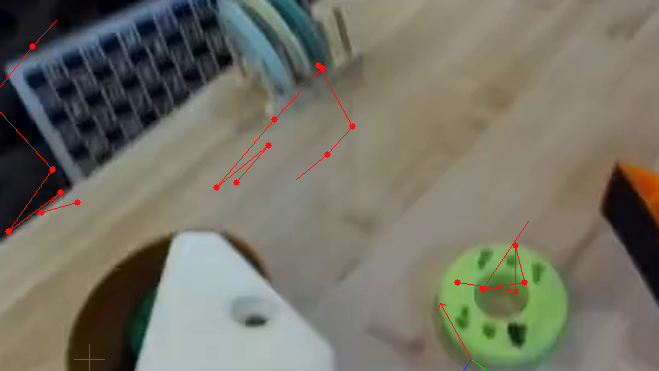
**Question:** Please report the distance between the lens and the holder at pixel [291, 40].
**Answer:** About 58.9 cm.

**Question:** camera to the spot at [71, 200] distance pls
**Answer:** About 62.9 cm.

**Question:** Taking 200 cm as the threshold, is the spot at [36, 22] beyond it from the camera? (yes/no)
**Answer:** Yes.

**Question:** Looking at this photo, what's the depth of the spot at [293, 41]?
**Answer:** About 59.1 cm.

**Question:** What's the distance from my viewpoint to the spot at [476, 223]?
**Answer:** About 49.9 cm.

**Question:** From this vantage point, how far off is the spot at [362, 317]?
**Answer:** About 46.5 cm.

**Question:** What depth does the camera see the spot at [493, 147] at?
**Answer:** About 54.8 cm.

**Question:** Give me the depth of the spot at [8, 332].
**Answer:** About 53.2 cm.

